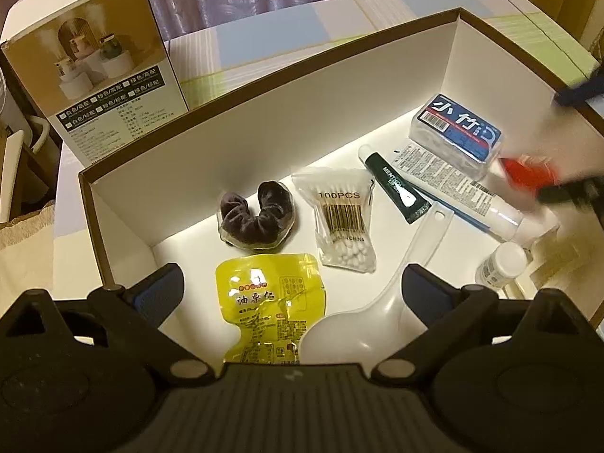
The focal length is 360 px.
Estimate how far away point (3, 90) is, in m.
0.938
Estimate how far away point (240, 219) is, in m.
0.259
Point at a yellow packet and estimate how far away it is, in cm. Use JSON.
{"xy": [274, 296], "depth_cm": 24.6}
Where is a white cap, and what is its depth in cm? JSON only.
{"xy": [509, 257], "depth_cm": 21.4}
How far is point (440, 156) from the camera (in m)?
0.311
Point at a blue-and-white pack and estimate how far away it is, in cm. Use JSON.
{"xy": [448, 128], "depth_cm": 29.9}
